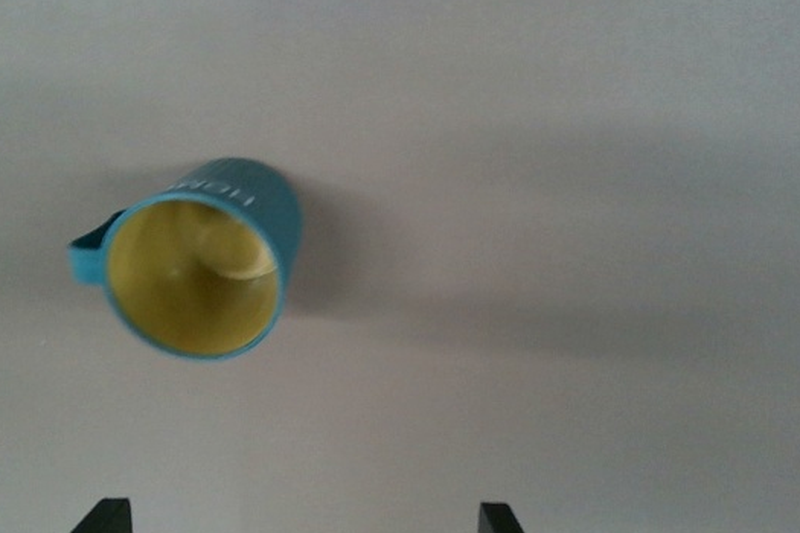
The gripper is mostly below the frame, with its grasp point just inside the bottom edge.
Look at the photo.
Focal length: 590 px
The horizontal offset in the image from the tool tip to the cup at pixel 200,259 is 7.9 cm left.
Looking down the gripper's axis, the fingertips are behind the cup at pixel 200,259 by 20.7 cm.
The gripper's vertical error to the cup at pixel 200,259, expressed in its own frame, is 6.2 cm up.
